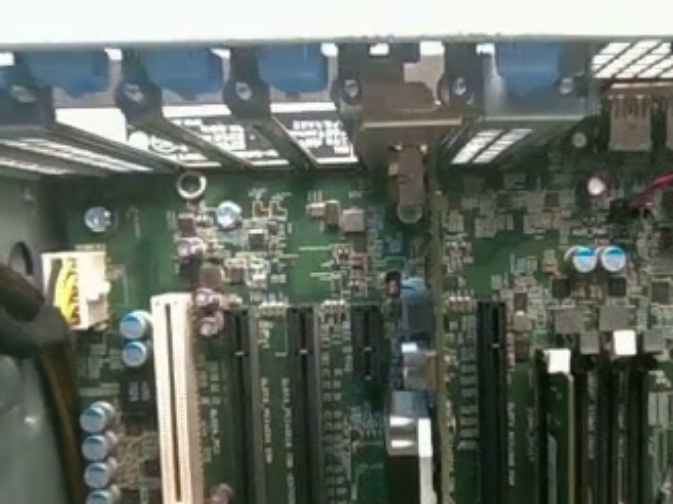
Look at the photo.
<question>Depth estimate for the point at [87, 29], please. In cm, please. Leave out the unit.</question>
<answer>11.8</answer>
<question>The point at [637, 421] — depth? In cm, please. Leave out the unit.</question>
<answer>25.7</answer>
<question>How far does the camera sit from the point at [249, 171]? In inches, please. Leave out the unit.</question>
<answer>10.5</answer>
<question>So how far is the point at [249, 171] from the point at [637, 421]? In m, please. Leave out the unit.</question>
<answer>0.152</answer>
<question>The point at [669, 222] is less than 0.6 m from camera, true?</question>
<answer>Yes.</answer>
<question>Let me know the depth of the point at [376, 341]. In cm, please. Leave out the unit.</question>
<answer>26.2</answer>
